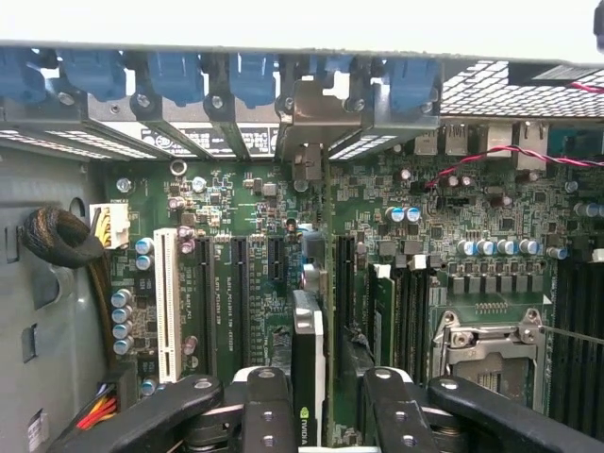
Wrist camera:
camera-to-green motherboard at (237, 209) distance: 21.6 cm
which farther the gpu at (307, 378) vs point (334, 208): Point (334, 208)
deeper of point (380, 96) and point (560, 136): Point (560, 136)
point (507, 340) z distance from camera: 23.3 cm
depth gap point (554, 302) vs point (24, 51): 14.8 cm
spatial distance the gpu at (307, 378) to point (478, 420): 6.6 cm
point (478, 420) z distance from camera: 8.7 cm
